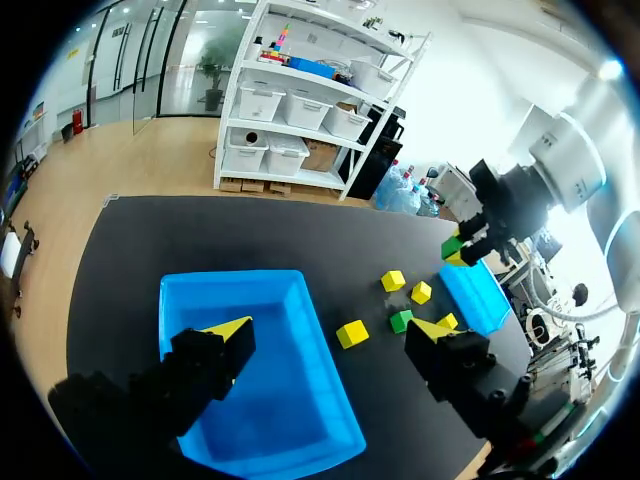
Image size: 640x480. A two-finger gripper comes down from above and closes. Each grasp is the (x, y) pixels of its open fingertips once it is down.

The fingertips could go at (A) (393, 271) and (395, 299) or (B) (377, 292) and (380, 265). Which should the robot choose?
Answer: A

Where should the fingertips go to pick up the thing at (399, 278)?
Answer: [[389, 270], [390, 297]]

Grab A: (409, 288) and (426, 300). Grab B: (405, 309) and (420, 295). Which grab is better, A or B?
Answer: A

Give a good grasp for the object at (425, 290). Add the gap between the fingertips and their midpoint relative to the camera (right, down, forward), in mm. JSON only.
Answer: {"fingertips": [[404, 291], [430, 305]], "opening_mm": 73, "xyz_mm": [181, 112, 396]}

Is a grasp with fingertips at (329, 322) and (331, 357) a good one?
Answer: No

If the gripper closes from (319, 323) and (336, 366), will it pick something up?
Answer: No

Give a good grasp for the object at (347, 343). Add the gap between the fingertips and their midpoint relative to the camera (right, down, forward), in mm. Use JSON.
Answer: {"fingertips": [[342, 359], [354, 315]], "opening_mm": 77, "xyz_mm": [28, 135, 287]}

